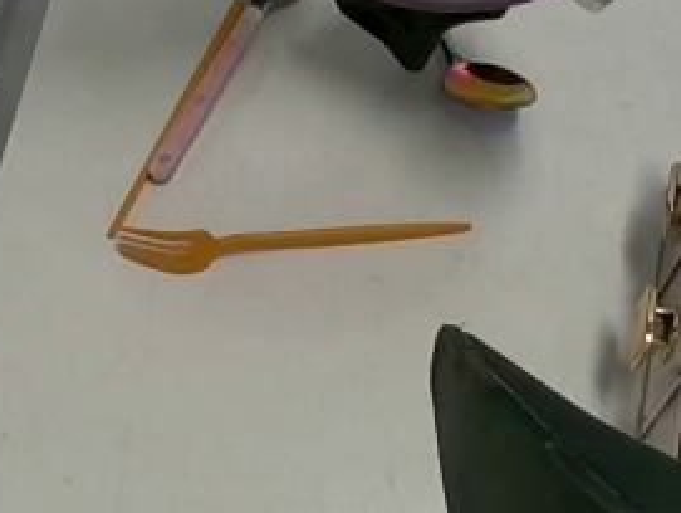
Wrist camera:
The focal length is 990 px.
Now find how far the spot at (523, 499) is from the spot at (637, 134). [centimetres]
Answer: around 48.6 cm
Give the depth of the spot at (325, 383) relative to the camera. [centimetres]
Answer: around 45.6 cm
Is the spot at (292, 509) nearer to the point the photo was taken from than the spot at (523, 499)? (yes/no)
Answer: no
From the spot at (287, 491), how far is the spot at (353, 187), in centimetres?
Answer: around 17.3 cm
